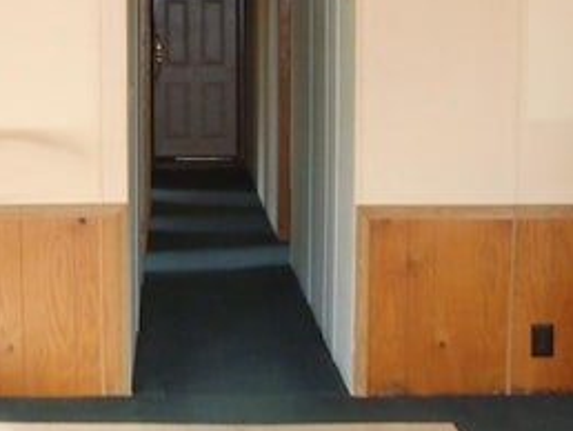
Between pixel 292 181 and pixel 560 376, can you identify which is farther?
pixel 292 181

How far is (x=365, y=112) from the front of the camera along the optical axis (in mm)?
5200

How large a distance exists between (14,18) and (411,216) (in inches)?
63.5

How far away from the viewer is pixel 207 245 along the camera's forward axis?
8.35 meters

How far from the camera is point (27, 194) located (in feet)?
16.8

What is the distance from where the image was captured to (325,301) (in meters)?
6.14

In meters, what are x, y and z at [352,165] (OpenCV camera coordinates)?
(0.24, -0.18, 5.28)

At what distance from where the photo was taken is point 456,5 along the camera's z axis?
519cm

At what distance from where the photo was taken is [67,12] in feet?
16.6

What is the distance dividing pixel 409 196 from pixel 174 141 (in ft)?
23.2

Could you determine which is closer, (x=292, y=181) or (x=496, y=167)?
(x=496, y=167)

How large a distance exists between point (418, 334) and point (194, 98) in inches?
279

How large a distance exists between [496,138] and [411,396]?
0.99 meters

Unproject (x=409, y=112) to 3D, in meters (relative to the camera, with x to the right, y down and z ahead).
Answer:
(0.44, -0.38, 5.21)

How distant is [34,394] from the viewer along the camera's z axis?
205 inches

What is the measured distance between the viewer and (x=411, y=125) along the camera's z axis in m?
5.22

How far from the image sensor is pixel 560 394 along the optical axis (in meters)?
5.37

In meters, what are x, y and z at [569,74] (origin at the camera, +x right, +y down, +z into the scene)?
(1.02, -0.51, 5.26)

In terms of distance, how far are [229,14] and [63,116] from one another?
711 cm

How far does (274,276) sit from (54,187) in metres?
2.48

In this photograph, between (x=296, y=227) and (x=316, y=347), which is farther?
(x=296, y=227)
